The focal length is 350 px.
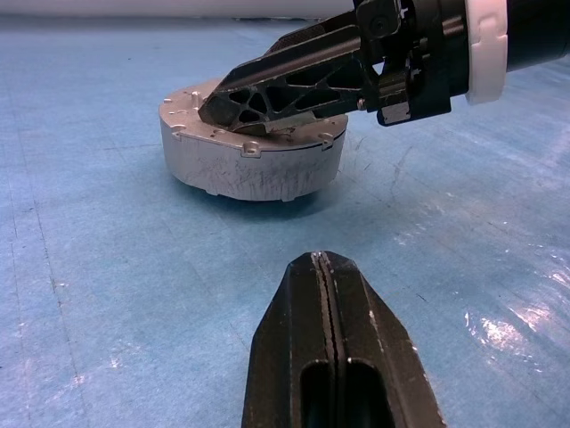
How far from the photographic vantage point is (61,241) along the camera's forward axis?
5.38 inches

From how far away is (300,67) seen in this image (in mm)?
125

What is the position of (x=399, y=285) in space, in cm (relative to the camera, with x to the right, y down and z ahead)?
(4.4, 2.7, 13.6)

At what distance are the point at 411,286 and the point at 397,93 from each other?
7.3 cm

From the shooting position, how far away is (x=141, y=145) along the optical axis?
20.4 cm

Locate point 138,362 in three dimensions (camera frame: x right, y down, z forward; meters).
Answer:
(-0.044, 0.043, 0.103)

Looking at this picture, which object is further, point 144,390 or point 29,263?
point 29,263

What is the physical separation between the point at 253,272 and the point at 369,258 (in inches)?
1.94

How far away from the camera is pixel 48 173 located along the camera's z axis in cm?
17.1

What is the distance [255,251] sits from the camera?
5.69 inches

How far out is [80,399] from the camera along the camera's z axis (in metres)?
0.093

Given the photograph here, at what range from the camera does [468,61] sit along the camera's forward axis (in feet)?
0.385

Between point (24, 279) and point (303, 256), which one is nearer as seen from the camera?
point (303, 256)

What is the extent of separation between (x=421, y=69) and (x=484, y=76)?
0.068 ft

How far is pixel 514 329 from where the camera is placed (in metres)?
0.128

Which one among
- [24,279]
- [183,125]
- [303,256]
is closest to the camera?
[303,256]

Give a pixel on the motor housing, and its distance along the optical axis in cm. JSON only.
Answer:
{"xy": [255, 165], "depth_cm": 14.8}

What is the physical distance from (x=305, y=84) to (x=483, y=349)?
0.369 ft
